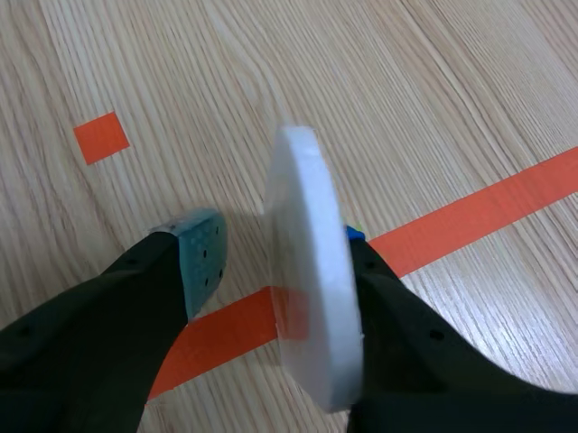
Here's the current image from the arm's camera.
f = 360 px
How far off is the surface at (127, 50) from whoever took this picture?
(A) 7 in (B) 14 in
(A) 7 in
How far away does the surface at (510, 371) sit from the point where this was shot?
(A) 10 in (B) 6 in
(B) 6 in
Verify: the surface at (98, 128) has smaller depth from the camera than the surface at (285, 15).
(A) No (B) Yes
(B) Yes
